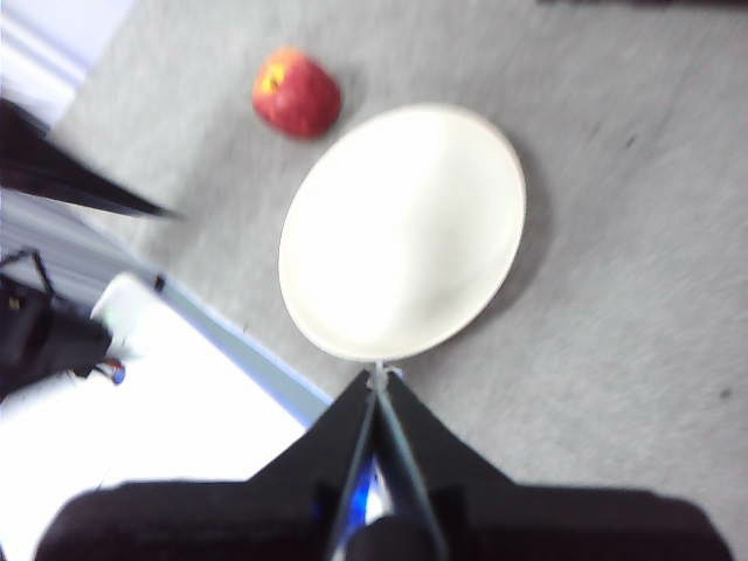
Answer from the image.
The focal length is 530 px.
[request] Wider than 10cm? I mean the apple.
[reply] no
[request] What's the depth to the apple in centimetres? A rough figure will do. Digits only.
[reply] 44
